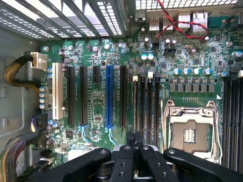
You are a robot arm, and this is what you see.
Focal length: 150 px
**Which is the closer of the two, the spot at x=142, y=67 or the spot at x=234, y=173?**
spot at x=234, y=173

**Please estimate how far the CPU socket located at x=189, y=132 lies from the spot at x=94, y=90. Use centimetres.**
15.3

**Straight-line distance, the spot at x=105, y=102 to the spot at x=32, y=67 (centimetres)?**
11.7

